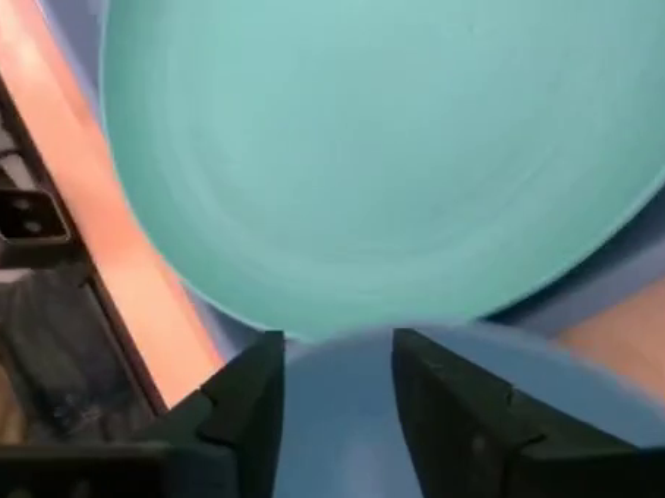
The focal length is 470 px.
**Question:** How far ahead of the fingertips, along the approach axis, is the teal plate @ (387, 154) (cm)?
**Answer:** about 10.2 centimetres

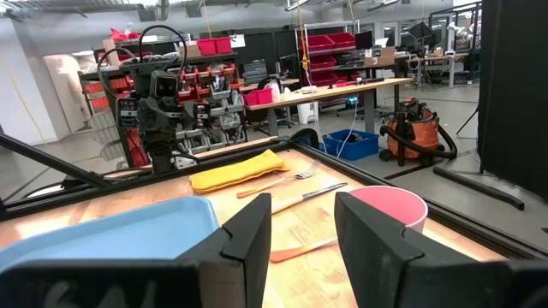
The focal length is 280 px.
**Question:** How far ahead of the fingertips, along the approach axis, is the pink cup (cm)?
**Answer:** about 13.9 centimetres

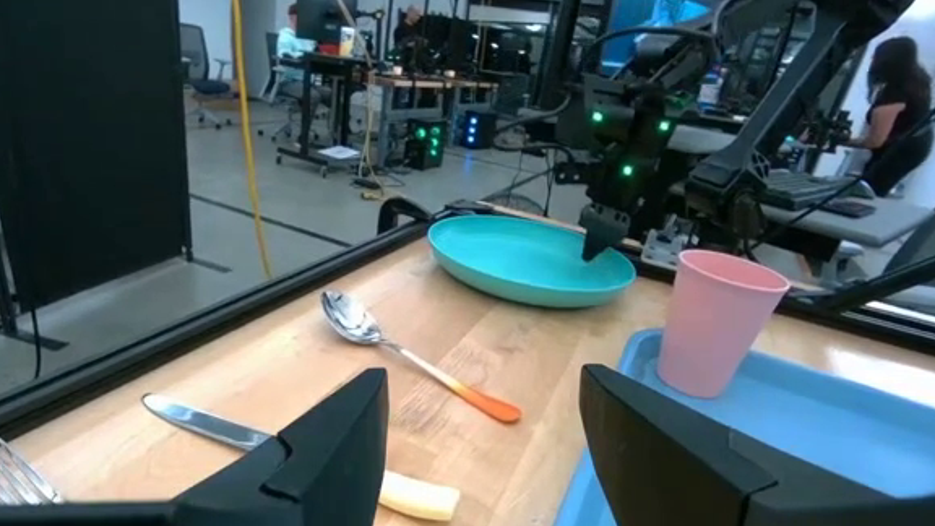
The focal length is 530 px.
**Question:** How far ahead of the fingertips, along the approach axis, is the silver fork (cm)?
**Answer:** about 11.4 centimetres

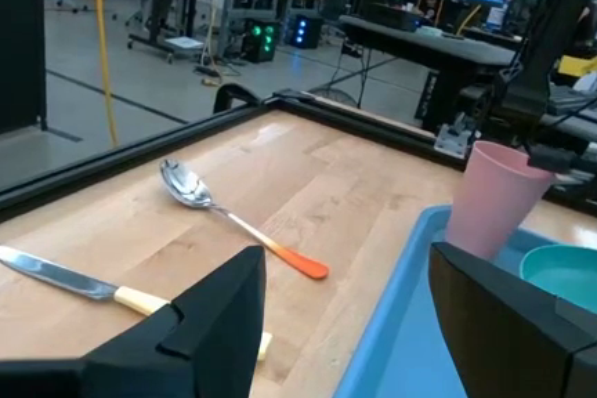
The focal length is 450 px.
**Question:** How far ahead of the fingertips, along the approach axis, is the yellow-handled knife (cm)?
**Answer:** about 17.0 centimetres

